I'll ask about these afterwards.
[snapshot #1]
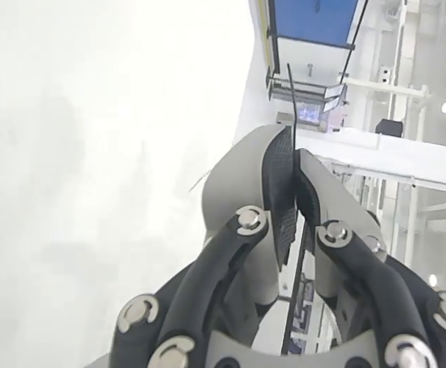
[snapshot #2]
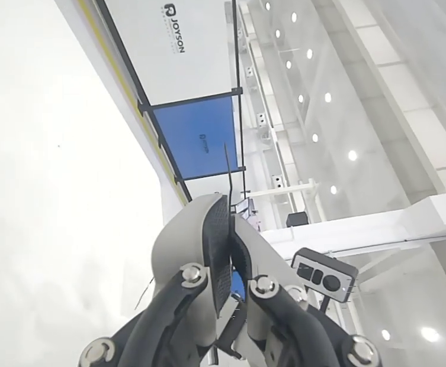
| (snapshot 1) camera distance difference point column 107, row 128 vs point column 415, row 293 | 224 mm |
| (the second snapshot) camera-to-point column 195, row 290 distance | 86 mm |
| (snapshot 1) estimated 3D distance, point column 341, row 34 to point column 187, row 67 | 3311 mm |
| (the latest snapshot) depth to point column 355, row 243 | 3213 mm |
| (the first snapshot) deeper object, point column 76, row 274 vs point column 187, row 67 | Point column 187, row 67 |
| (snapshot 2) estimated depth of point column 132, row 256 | 508 mm |
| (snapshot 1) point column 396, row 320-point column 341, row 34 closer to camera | Point column 396, row 320 |
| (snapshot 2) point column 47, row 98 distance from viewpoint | 339 mm |
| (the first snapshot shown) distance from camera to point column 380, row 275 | 74 mm |
